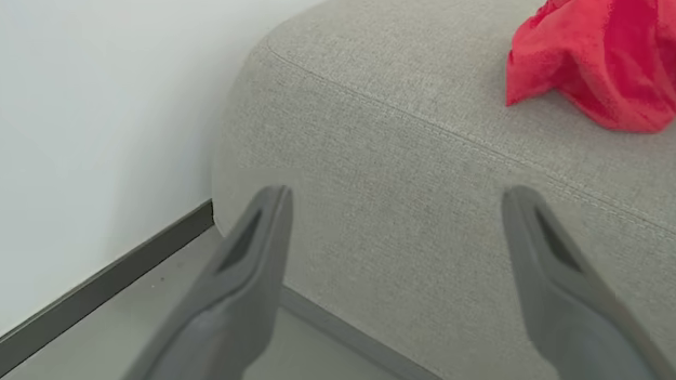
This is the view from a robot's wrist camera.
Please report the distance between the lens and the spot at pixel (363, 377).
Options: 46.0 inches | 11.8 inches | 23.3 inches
23.3 inches

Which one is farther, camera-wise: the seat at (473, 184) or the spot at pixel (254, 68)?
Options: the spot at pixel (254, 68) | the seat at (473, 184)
the spot at pixel (254, 68)

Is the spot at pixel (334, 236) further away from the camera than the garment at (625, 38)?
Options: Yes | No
Yes

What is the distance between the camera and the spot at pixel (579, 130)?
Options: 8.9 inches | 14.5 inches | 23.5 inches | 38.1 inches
14.5 inches

